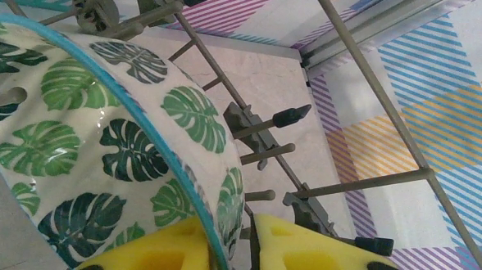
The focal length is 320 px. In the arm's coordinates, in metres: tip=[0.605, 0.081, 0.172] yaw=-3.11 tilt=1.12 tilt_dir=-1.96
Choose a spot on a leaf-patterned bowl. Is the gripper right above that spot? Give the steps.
Leaf-patterned bowl: pixel (116, 149)
Going straight down, the gripper lands at: (234, 230)
Error right in the image ≈ -0.018 m
Error up in the image ≈ 0.039 m
Image right, in the arm's axes = (cos(yaw), sin(yaw)) = (cos(-3.11), sin(-3.11)) = (-1.000, -0.032)
Image up, in the arm's axes = (-sin(yaw), cos(yaw)) = (0.032, -1.000)
Move = error right · image right + error up · image up = -0.018 · (-1.000, -0.032) + 0.039 · (0.032, -1.000) = (0.019, -0.038) m
New position = tip + move = (0.605, 0.081) + (0.019, -0.038) = (0.624, 0.043) m
Length of the move = √(0.019² + (-0.038)²) = 0.042 m
Lined up (within 0.02 m)? 0.042 ≥ 0.02, so no
